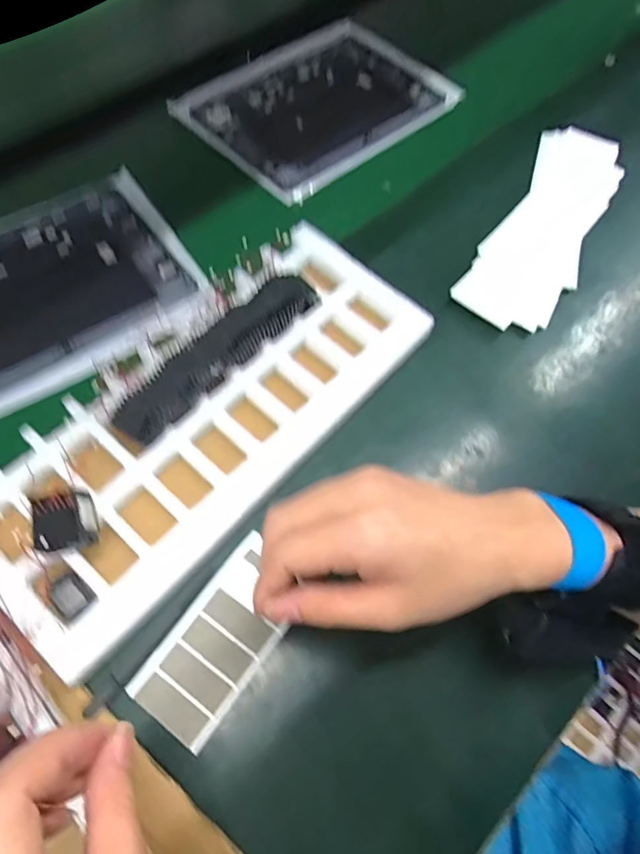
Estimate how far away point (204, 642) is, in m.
0.33
